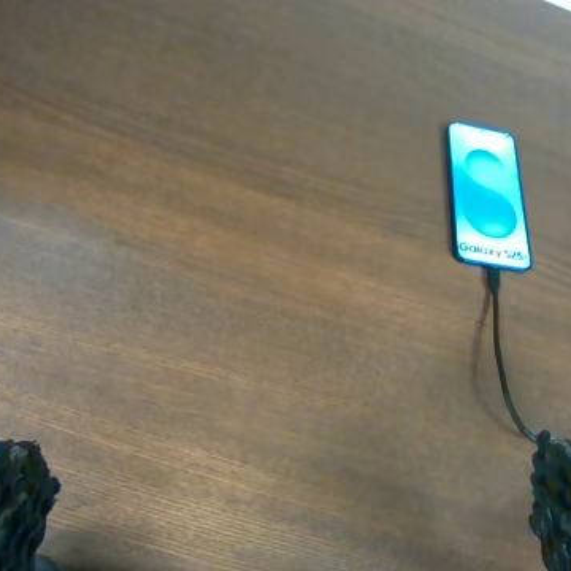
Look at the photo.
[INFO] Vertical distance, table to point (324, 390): 0.0 centimetres.
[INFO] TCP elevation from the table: 27.3 centimetres.
